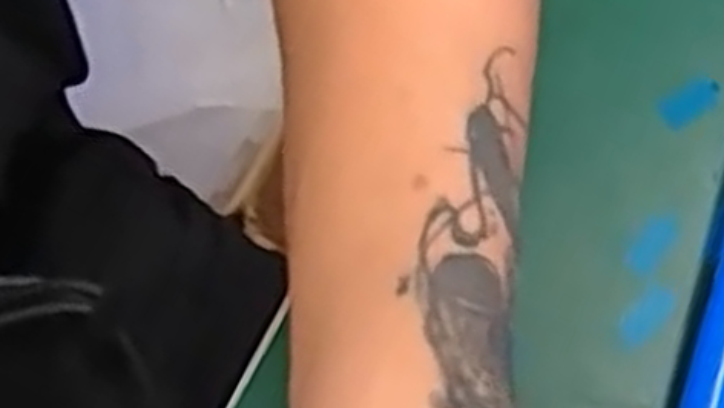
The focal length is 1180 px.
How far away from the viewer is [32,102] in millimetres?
400

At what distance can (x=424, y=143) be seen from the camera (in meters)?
0.224

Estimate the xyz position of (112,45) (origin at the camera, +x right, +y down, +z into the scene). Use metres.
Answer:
(-0.198, -0.128, 0.972)

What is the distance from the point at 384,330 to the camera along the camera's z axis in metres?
0.201

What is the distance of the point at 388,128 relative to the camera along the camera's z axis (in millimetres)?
228

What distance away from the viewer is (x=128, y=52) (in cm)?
97.3

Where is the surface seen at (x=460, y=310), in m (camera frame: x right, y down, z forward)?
(0.017, 0.018, 0.204)

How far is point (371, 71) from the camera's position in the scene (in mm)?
237

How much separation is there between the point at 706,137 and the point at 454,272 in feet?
0.388

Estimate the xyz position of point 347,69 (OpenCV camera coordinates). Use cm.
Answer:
(-0.3, -2.7, 24.3)

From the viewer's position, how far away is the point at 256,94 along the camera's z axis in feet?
3.189

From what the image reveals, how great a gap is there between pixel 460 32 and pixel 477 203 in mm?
43

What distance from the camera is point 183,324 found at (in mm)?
443

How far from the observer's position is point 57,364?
0.419 metres
